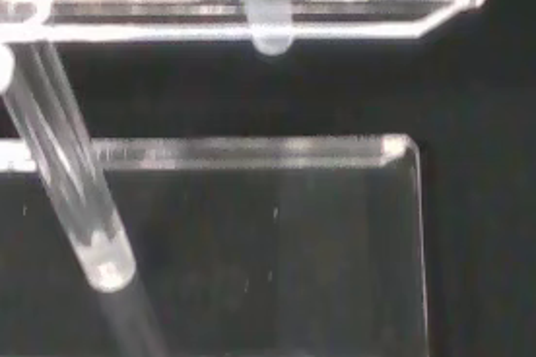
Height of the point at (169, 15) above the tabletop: 182 mm
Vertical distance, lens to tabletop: 342 mm
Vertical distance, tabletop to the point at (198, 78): 0 mm
